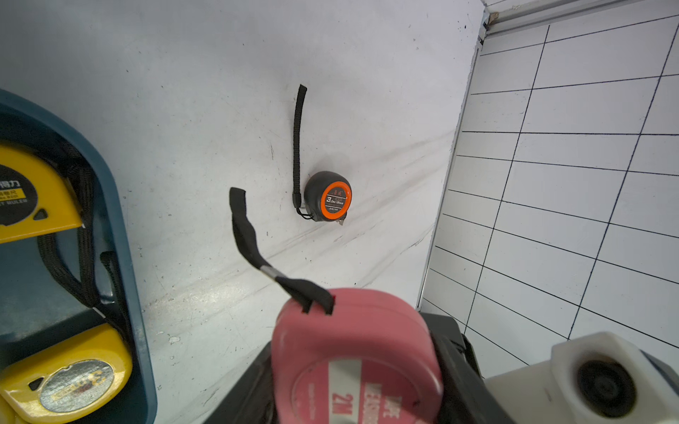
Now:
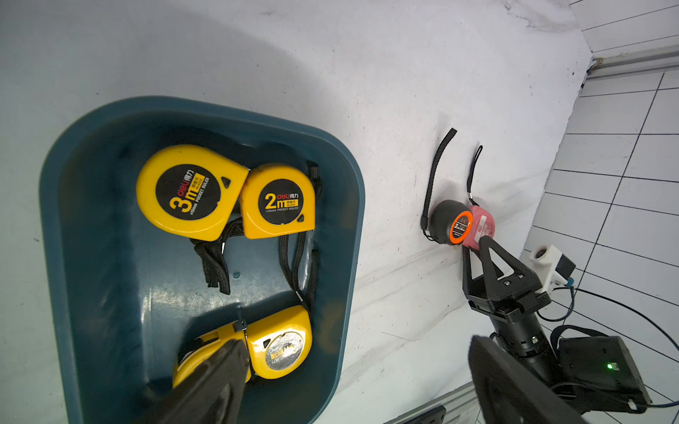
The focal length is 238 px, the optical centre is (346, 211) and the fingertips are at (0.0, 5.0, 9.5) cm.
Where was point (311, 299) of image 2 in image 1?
[123, 313]
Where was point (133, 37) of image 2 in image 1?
out of view
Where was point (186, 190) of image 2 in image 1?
out of view
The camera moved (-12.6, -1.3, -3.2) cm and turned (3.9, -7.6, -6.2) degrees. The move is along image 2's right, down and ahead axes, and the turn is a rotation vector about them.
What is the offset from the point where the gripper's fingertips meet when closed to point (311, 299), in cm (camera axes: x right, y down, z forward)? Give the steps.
Match in image 1: (123, 313)
Lens distortion: small
With the camera's turn undone = (123, 313) rotated by (-3.9, 7.6, 6.2) degrees = (162, 299)
Parallax in x = 162 - 311 = -149 px
Pixels from centre = 162 - 346 = -184 px
Depth = (focal length * move right - pixels from centre * move ahead) / parallax = (238 * (-12.6) - (-184) * (-3.2)) / (-149) = (-2998.8 - 588.8) / (-149) = -3587.6 / (-149) = 24.1 cm
Right of the camera: about -3.6 cm
Down from the camera: about 8.4 cm
Offset = (right, down, depth) - fingertips = (-3.6, 8.4, 24.1) - (0.0, 5.0, 9.5) = (-3.6, 3.4, 14.6) cm
Would the fingertips close on that exact spot? no
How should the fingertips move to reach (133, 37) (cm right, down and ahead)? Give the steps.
Match in image 1: out of view, so can't triangulate
Estimated depth: about 14.2 cm
Right of the camera: about -12.8 cm
Down from the camera: about -9.7 cm
Offset = (right, down, depth) - fingertips = (-12.8, -9.7, 14.2) - (0.0, 5.0, 9.5) = (-12.8, -14.7, 4.7) cm
Would the fingertips close on that exact spot? no
